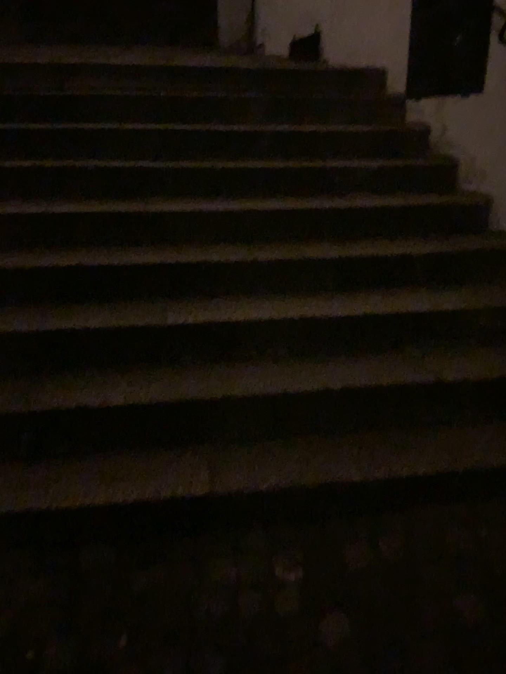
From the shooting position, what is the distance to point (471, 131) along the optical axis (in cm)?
282

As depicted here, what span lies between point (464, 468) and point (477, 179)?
1626 mm

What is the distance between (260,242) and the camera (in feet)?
8.07

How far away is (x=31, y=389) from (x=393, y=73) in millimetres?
3016

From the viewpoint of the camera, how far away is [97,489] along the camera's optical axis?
168cm

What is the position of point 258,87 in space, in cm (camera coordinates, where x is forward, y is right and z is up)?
(336, 4, 146)

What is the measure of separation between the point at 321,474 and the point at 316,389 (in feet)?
0.99

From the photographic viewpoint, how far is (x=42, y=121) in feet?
10.2

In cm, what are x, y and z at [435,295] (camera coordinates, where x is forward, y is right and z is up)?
(237, 78, 15)

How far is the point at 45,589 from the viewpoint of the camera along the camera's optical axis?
1475mm

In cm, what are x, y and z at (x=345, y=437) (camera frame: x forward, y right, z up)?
(195, 33, -38)

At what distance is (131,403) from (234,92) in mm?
2223

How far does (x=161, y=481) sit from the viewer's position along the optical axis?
1.73 m

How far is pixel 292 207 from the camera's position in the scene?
267 cm

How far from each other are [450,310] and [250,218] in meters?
0.98

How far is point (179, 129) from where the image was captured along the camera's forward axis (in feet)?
10.5

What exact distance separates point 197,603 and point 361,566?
0.46 metres

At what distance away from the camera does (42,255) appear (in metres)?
2.45
